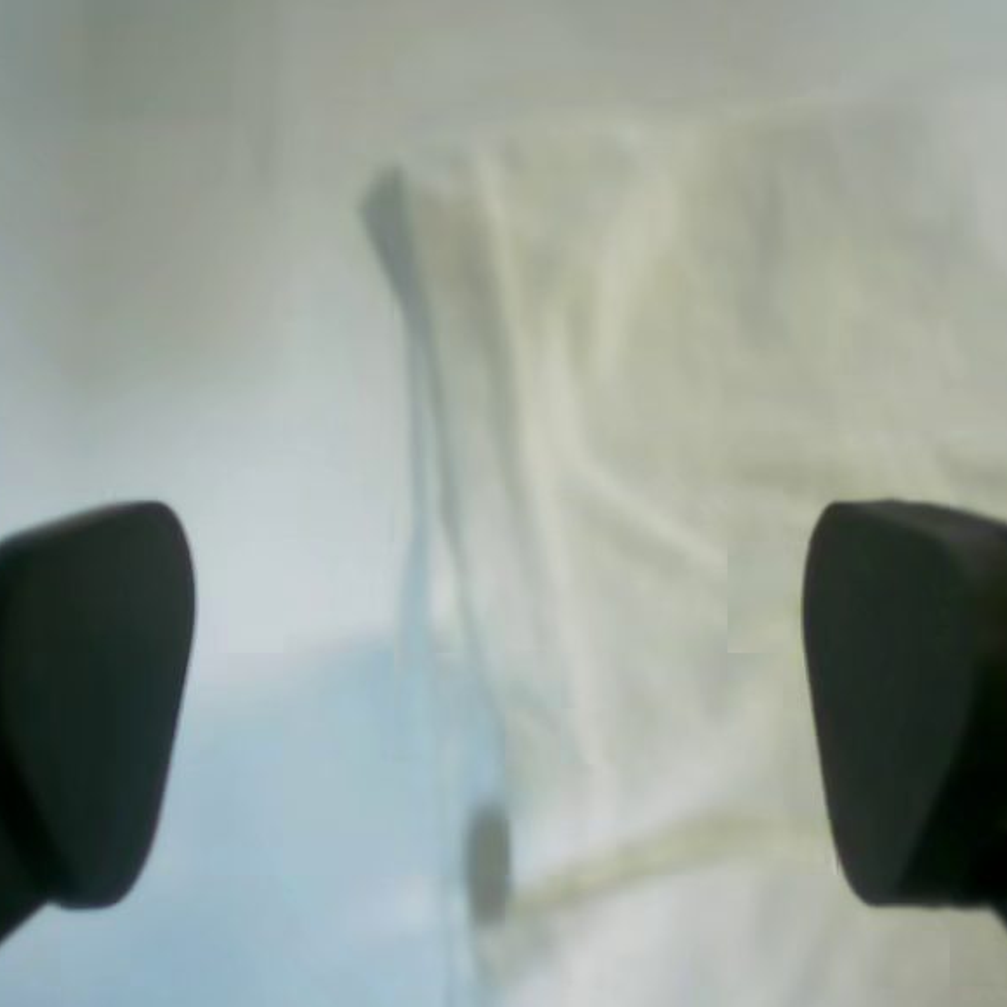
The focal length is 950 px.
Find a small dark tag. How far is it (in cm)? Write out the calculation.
Position in the image: (487, 862)
Edges: (487, 802), (487, 924)
Size in pixels = 924 - 802 = 122 px
True size ≈ 2.1 cm
Depth = focal length × true size / size in pixels = 950 × 2.1 / 122 = 16.4 cm
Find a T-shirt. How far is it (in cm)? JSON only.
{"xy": [957, 332], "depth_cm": 17.9}
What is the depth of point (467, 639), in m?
0.17
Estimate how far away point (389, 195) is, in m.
0.18
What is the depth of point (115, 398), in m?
0.17
